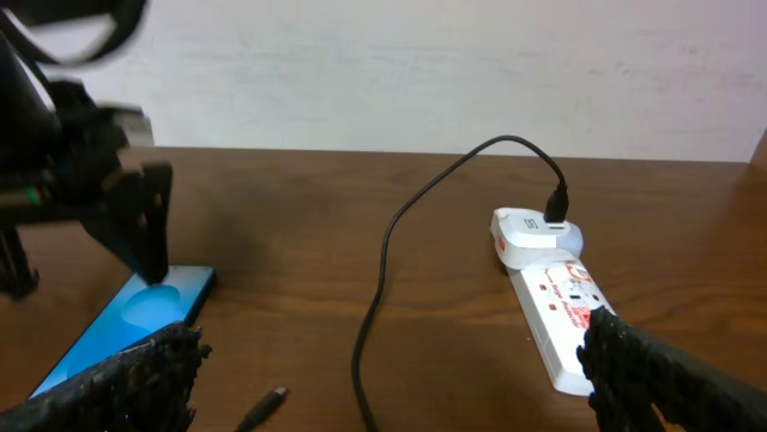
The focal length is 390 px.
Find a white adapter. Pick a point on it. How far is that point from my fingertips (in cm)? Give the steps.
Where the fingertips would meet: at (379, 357), depth ≈ 9.5 cm
White adapter: at (539, 246), depth ≈ 32.6 cm
Forward = object depth - fingertip depth = 32.6 - 9.5 = 23.1 cm
Right of the fingertips ≈ 13.4 cm
Down from the fingertips ≈ -0.8 cm
Total distance = sqrt(forward^2 + right^2 + down^2) = sqrt(23.1^2 + 13.4^2 + (-0.8)^2) = 26.7 cm
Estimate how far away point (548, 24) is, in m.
0.508
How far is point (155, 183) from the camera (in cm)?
22.9
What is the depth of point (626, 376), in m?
0.079
